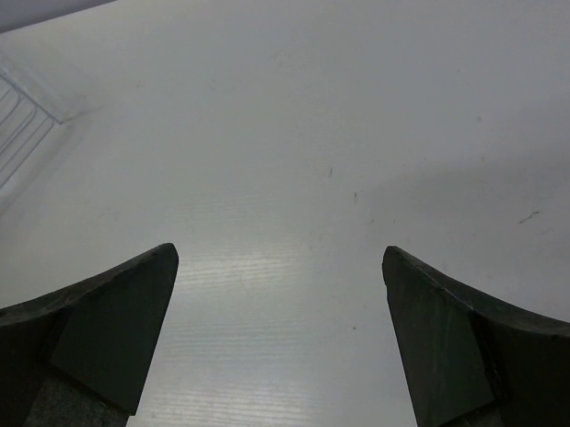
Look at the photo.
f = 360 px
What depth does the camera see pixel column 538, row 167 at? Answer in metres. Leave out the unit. 0.312
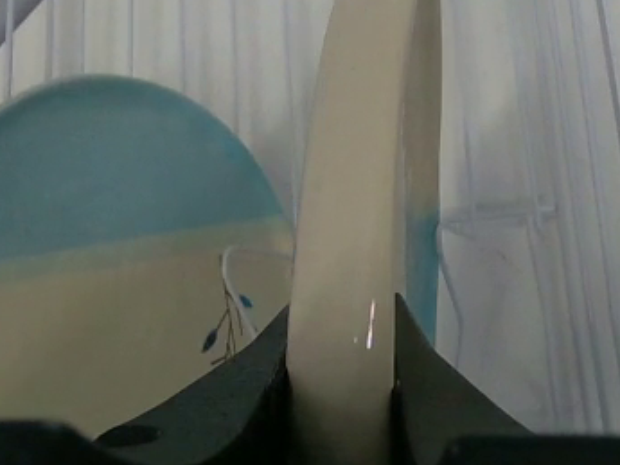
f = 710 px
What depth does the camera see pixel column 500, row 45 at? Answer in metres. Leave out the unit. 0.374
